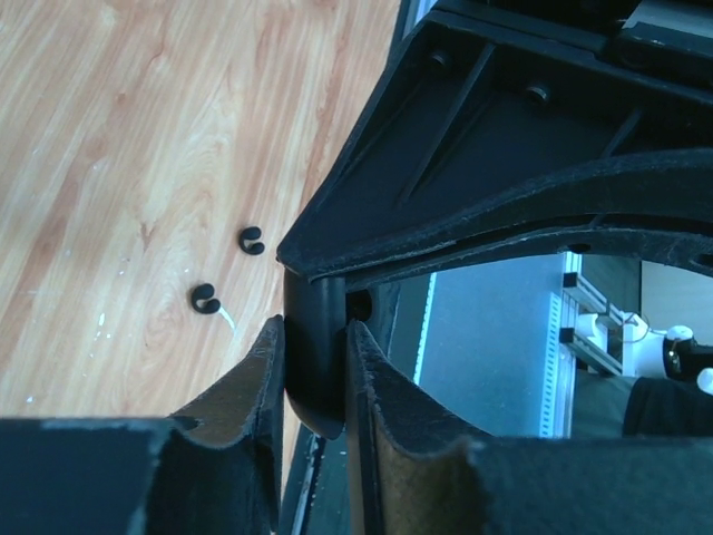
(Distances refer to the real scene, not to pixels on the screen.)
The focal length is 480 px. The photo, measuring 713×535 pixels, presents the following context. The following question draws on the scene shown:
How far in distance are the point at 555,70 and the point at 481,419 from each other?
644mm

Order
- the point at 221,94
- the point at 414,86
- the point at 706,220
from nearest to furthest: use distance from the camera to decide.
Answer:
the point at 706,220
the point at 414,86
the point at 221,94

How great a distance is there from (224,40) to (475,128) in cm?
39.6

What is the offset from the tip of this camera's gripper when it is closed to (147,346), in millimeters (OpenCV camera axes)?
(-153, 43, 220)

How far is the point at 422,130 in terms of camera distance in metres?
0.138

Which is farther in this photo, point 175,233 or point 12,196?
point 175,233

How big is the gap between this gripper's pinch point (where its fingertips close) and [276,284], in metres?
0.324

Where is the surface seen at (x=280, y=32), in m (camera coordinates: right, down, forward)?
(-0.081, -0.247, 0.503)

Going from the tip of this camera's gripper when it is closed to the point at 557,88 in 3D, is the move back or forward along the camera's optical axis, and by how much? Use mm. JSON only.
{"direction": "back", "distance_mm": 26}

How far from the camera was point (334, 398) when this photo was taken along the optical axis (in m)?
0.133

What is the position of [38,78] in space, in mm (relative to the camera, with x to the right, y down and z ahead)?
(-231, -137, 332)

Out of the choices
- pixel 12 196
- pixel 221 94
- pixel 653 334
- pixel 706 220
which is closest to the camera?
pixel 706 220

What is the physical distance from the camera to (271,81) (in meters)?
0.487

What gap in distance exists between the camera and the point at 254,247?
0.445m

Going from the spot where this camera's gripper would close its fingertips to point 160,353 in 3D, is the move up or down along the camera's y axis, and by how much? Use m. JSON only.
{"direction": "down", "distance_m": 0.051}

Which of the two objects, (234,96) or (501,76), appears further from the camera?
(234,96)

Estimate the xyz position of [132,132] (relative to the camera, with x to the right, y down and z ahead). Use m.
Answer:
(-0.182, -0.110, 0.378)

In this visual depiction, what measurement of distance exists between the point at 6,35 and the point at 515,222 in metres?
0.378

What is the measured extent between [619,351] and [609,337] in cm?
3.6

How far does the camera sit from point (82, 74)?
355 millimetres

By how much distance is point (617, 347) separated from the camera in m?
1.072

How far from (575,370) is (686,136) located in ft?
3.015

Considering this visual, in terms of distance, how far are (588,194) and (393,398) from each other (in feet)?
0.224

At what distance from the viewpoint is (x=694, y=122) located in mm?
109

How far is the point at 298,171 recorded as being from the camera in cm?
50.0

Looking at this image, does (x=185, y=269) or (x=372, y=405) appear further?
(x=185, y=269)

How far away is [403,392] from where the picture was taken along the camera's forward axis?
91 mm
